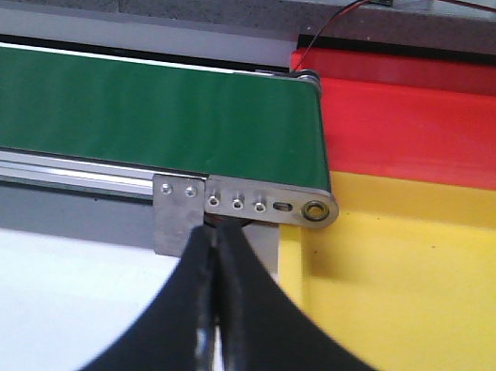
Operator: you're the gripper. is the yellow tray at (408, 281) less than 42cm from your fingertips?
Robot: yes
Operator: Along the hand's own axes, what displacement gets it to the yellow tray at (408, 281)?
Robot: 12.7cm right / 13.0cm down / 16.0cm forward
